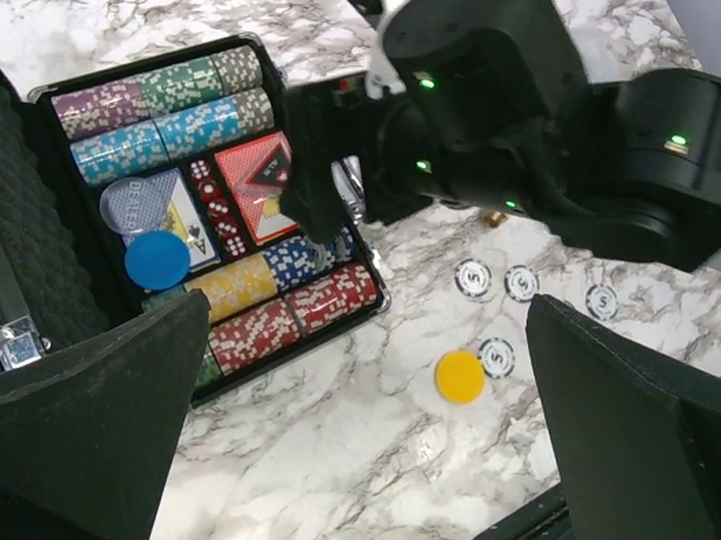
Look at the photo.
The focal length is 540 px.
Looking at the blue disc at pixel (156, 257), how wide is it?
4.9cm.
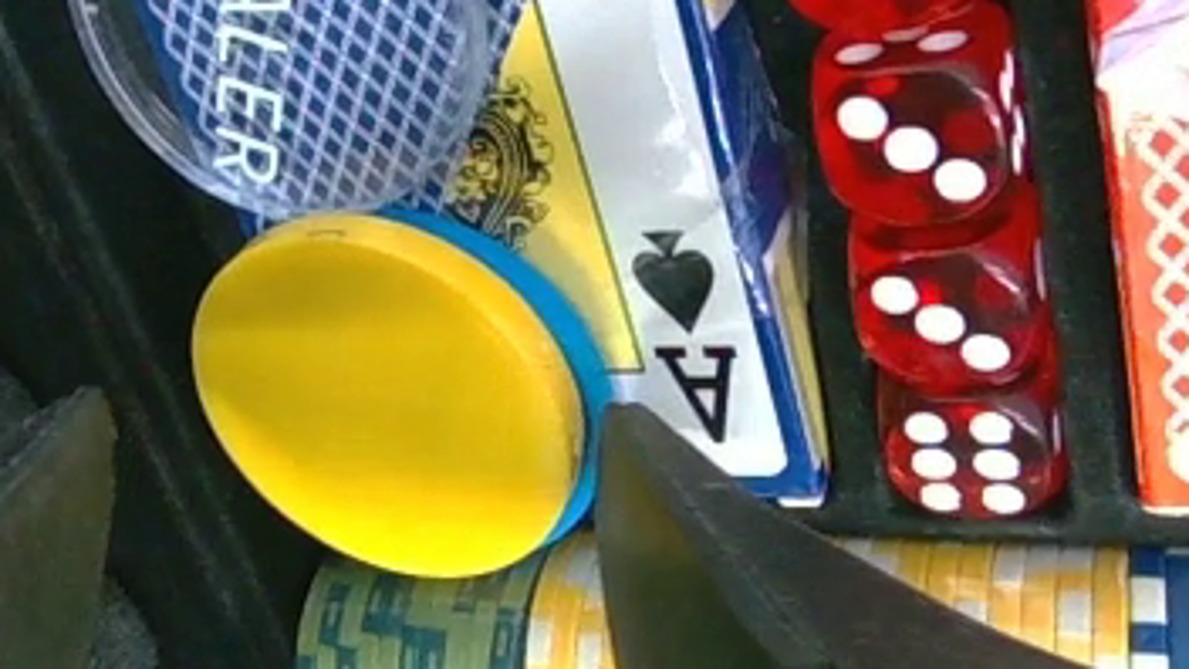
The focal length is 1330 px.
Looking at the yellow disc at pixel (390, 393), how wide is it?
4.8cm.
